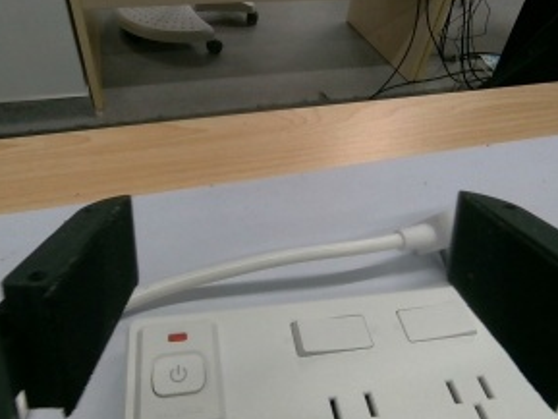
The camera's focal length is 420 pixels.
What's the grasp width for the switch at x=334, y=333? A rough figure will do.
Maybe 12 millimeters.

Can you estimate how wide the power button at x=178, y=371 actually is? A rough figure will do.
Close to 18 millimeters.

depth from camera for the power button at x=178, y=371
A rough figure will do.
It's about 145 millimeters away.

